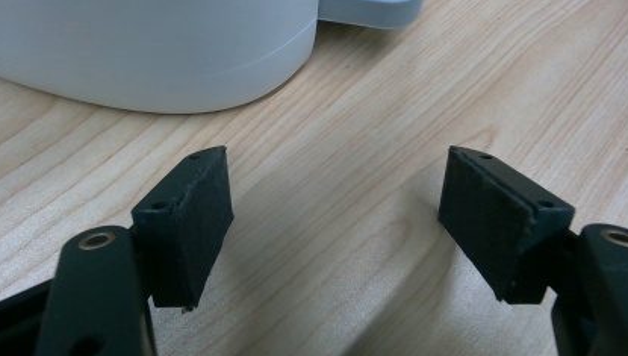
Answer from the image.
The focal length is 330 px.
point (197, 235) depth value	7 cm
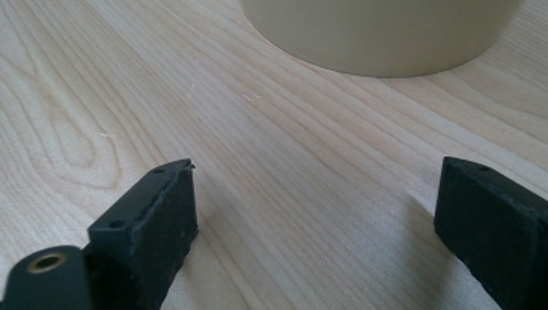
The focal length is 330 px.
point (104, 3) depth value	16 cm
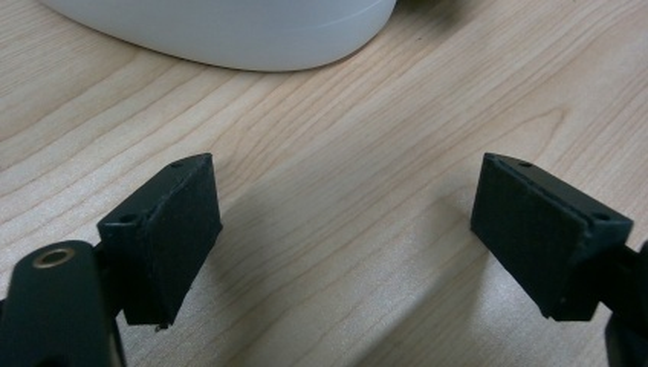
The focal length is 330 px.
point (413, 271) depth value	10 cm
